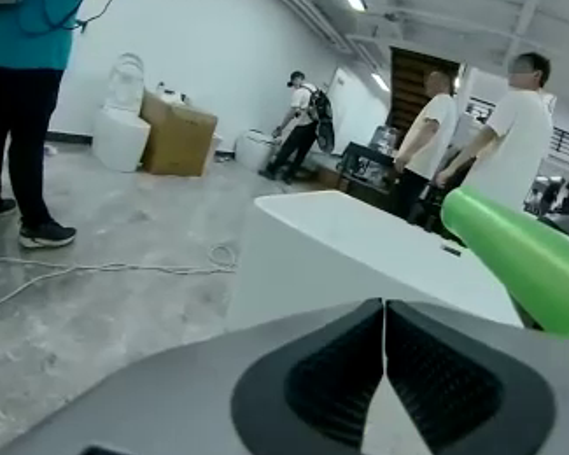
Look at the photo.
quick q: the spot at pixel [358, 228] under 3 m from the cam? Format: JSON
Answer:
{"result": true}
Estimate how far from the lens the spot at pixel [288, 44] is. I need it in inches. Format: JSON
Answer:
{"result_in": 147.4}
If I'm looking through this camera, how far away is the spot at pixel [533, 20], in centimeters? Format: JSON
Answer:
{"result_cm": 140.0}
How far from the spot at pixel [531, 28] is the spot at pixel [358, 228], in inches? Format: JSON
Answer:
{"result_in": 124.5}
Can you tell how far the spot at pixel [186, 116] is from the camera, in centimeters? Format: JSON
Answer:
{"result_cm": 244.7}
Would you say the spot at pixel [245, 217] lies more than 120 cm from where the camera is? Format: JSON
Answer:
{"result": true}
